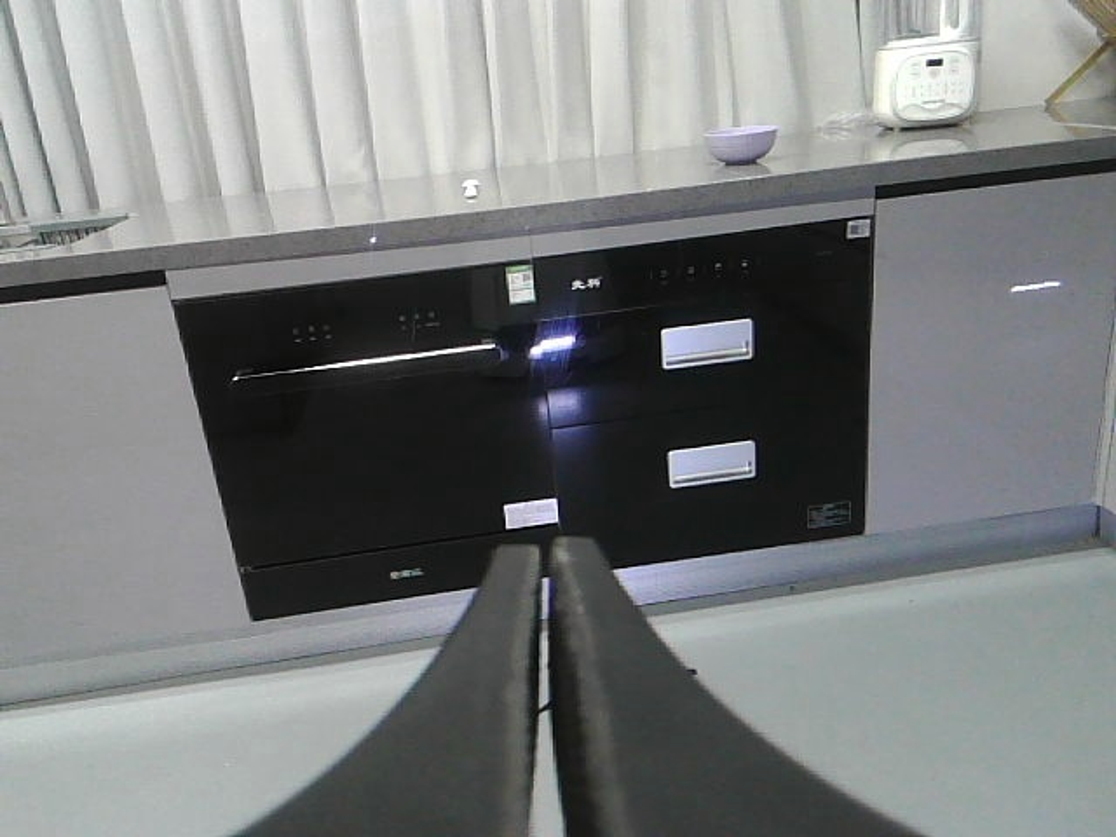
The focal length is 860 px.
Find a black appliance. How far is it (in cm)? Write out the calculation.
Position in the image: (656, 400)
Edge pixels: (213, 460), (867, 378)
Size in pixels = sqrt((867 - 213)^2 + (460 - 378)^2) = 659 px
Actual size ≈ 116.3 cm
Distance = focal length * actual size / size in pixels = 860 * 116.3 / 659 = 151.8 cm
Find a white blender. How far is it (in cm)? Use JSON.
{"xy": [928, 56], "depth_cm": 174.6}
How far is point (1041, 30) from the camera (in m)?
2.006
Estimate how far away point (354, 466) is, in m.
1.518
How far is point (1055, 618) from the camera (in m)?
1.563
